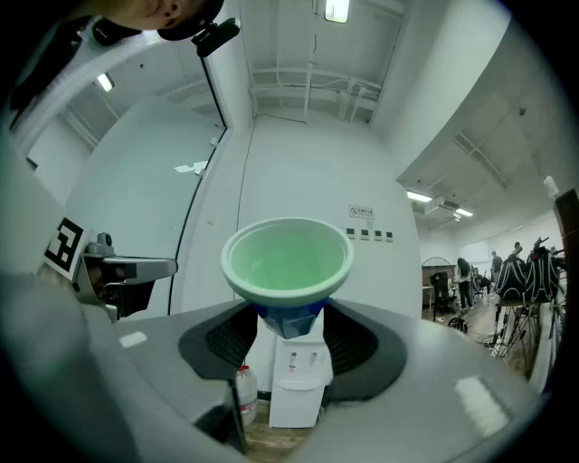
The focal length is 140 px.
Prompt: Which one is more in the foreground, the spot at (361, 168) or the spot at (211, 197)?
Response: spot at (211, 197)

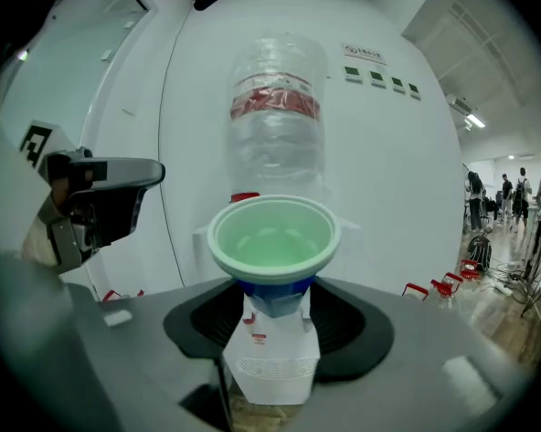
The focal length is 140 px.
Prompt: Which one is more in the foreground, the spot at (306, 186) or the spot at (388, 104)?
Response: spot at (306, 186)

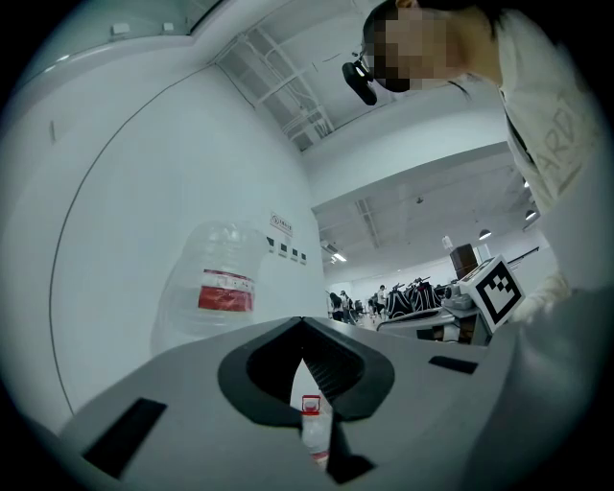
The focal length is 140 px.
Prompt: Which one is more in the foreground, the spot at (278, 152) or the spot at (303, 164)?
Response: spot at (278, 152)

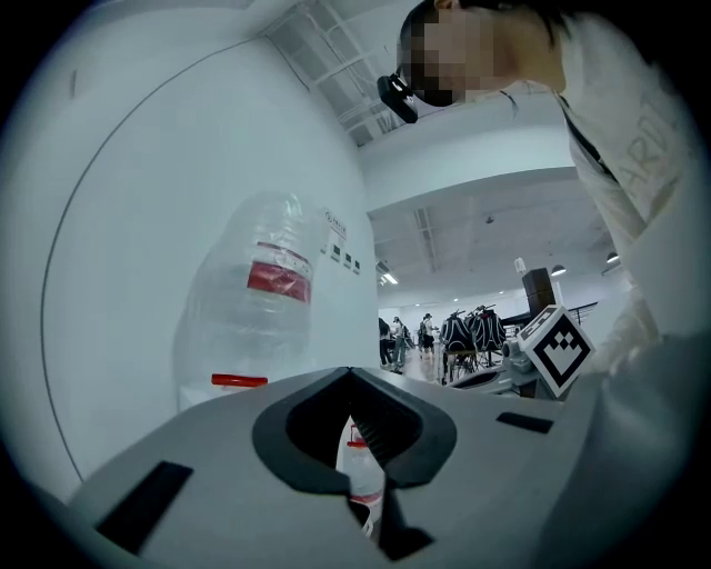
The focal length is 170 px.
Prompt: Which one is more in the foreground, the spot at (357, 170) or the spot at (271, 229)?
Response: spot at (271, 229)

